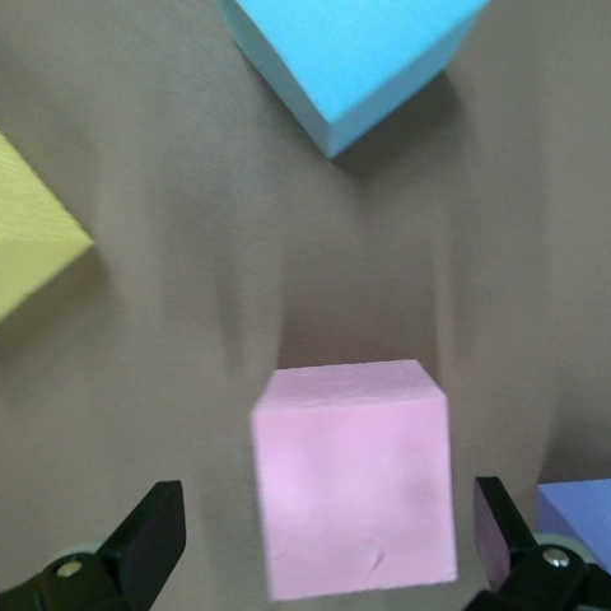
To center on the yellow block near (15, 236), the arm must translate left.
The gap between the jaw tips and the blue block near (343, 60) is about 13.2 centimeters.
To touch the pink block near (351, 438), the robot must shift its gripper 0.8 centimeters to the right, 2.2 centimeters up and 1.2 centimeters back.
